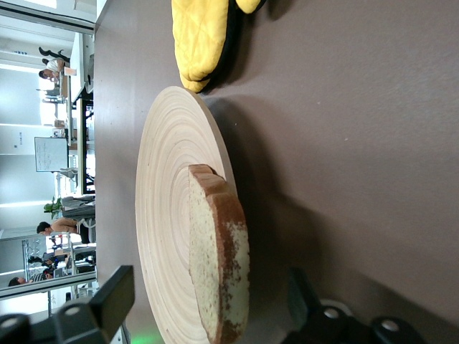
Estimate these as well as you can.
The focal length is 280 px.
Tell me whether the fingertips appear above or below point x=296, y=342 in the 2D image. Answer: above
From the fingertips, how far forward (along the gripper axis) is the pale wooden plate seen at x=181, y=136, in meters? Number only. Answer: 0.149
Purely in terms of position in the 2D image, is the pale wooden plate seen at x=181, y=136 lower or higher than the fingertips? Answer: higher
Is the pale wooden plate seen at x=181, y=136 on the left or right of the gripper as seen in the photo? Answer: left
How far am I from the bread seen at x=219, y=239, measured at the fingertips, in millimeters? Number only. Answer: 24
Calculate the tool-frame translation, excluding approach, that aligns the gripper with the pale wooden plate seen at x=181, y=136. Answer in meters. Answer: left 0.042; up 0.083
